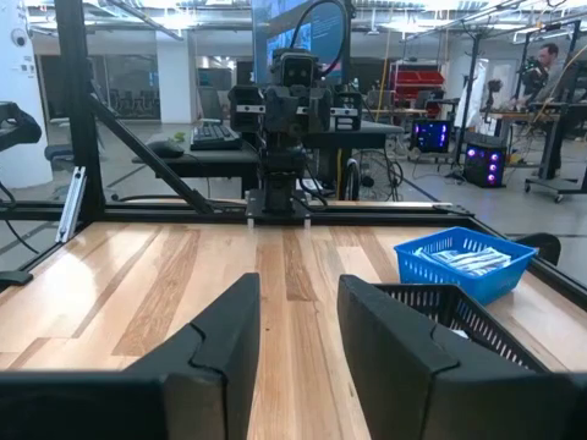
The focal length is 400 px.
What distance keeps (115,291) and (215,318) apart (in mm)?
459

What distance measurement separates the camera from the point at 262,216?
0.746 meters

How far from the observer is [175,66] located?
3.900m

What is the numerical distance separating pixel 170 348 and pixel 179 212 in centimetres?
72.4

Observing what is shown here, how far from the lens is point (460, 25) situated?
4126mm

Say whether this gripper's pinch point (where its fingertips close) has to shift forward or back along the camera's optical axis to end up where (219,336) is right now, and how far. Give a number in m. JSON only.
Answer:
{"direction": "back", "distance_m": 0.041}

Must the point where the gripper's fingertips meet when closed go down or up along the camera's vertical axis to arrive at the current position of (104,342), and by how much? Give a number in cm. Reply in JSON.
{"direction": "down", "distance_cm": 10.3}

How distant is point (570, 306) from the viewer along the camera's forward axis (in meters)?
0.514

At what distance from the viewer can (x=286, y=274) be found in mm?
555

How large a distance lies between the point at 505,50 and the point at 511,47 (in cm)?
5.9

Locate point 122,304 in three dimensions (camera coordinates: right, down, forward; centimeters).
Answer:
(-20.0, 9.9, 44.9)

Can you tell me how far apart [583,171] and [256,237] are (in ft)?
15.413

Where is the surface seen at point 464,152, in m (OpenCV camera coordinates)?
(1.780, -0.712, 4.318)

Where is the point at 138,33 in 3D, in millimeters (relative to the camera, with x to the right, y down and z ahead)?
(-1528, -1838, 3799)

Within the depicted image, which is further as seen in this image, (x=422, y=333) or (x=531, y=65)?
(x=531, y=65)

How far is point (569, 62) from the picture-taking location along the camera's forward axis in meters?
3.706

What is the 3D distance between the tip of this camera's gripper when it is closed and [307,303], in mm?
380

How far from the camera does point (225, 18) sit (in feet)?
12.764

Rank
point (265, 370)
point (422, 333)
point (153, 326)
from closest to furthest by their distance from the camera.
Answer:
point (422, 333) < point (265, 370) < point (153, 326)

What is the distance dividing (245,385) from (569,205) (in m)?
4.458

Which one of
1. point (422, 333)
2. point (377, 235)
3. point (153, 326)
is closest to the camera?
point (422, 333)

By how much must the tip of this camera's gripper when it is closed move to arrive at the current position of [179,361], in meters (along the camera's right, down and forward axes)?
(-0.019, 0.003, -0.050)

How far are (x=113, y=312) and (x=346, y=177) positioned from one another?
3.947ft

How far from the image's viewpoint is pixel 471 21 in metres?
4.155

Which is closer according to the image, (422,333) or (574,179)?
(422,333)

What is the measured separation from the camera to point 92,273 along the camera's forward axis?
52.3 cm
